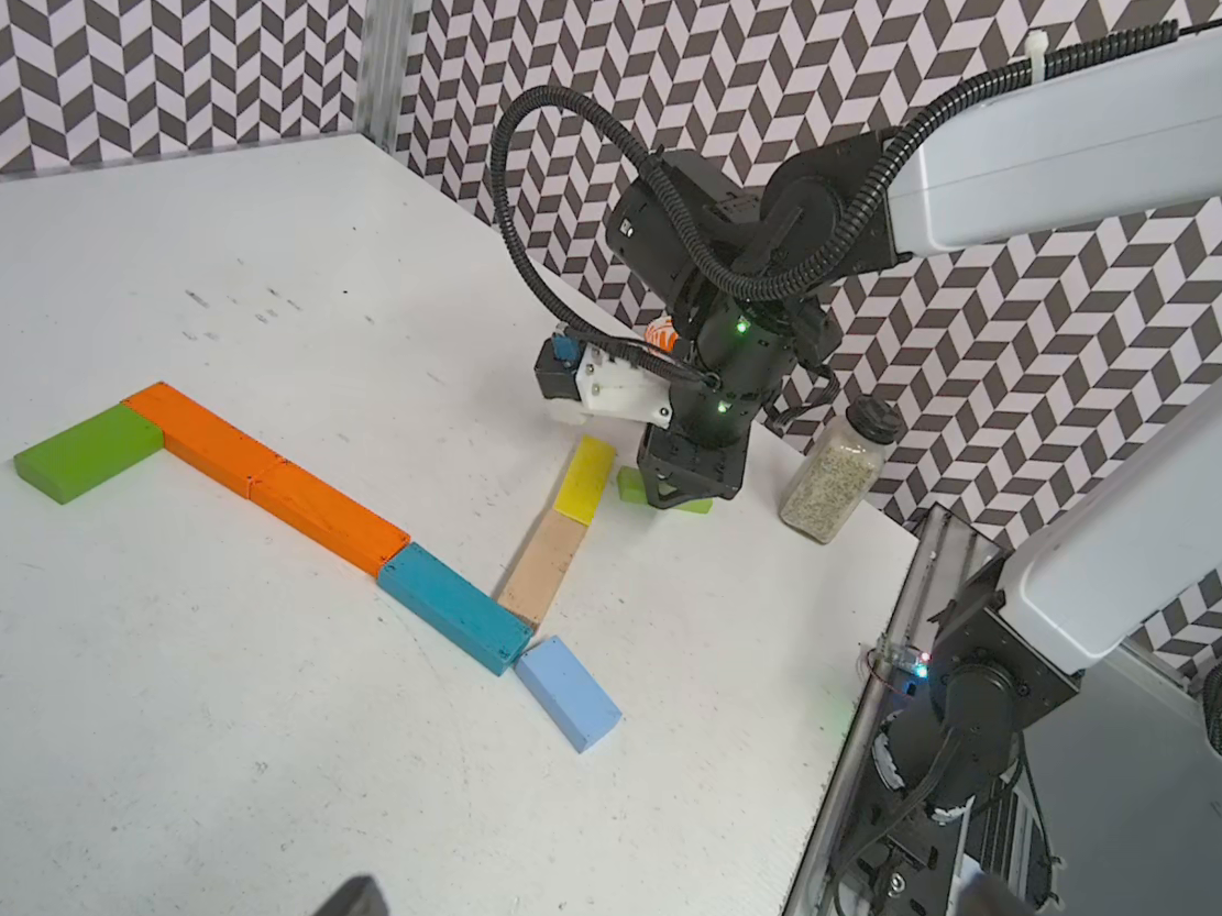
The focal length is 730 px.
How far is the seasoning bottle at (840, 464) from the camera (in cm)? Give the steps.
Physical size ≈ 11.8 cm
Opposite edges: (798, 531), (883, 400)
Size in pixels = √((883 − 798)² + (531 − 400)²) = 156 px
Depth = focal length × physical size ÷ size in pixels = 730 × 11.8 ÷ 156 = 55.2 cm
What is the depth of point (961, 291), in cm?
64.5
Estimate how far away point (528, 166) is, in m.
0.784
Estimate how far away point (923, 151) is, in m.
0.325
